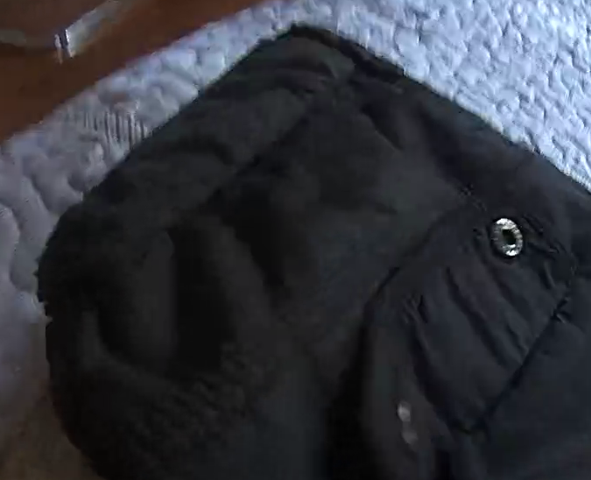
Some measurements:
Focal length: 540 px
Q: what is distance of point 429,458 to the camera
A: Around 3.8 inches.
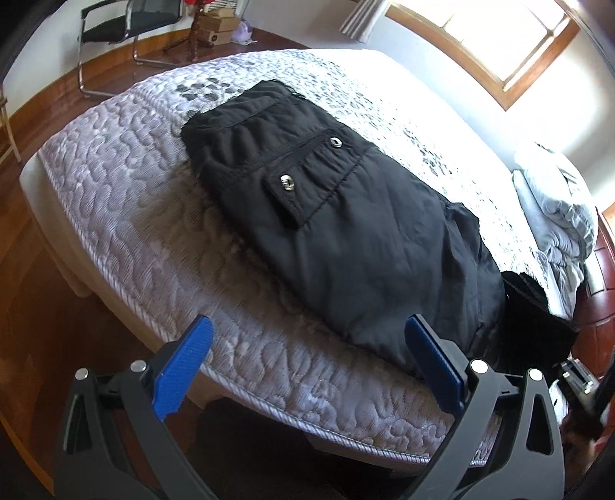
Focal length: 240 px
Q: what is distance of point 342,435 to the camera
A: Around 7.0 inches.
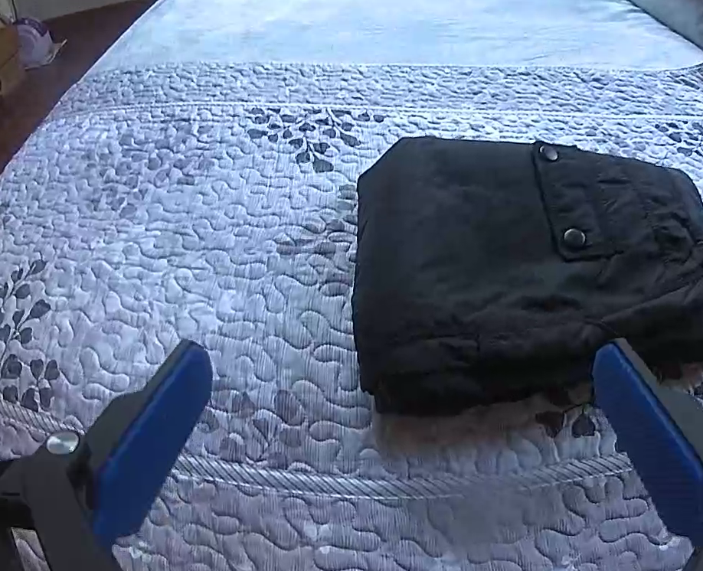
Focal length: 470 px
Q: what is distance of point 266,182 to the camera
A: Around 20.7 inches.
